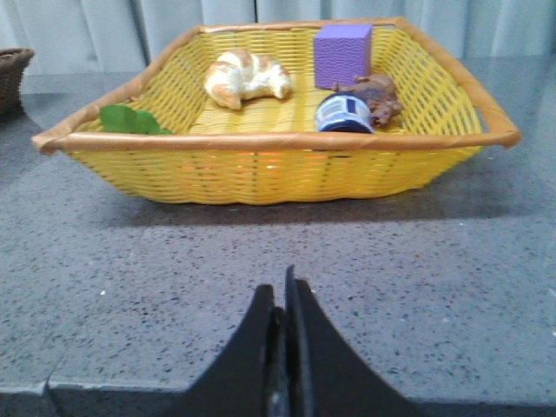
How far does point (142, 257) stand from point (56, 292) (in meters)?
0.050

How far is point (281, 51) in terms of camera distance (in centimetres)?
57.7

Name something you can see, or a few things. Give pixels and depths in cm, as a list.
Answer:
- yellow basket [278,169]: 26.5 cm

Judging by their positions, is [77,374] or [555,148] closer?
[77,374]

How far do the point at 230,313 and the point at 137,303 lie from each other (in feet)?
0.170

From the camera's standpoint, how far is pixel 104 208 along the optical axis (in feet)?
1.063

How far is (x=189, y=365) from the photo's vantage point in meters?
0.192

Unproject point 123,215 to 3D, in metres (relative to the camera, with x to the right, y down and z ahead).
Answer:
(-0.110, 0.013, 0.312)

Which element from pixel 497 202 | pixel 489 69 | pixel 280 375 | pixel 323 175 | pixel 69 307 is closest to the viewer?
pixel 280 375

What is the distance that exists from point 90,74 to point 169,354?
68.6 cm

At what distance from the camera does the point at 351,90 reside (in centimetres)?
44.1

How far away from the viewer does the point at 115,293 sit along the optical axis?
0.780 feet

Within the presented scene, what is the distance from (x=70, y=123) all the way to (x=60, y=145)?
0.140 feet

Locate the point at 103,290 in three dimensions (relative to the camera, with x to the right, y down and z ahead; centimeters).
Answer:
(-9.6, 5.1, 24.0)

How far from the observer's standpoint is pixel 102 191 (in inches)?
13.70

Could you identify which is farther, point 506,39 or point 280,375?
point 506,39

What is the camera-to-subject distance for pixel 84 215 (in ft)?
1.039

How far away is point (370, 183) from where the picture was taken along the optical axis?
0.283m
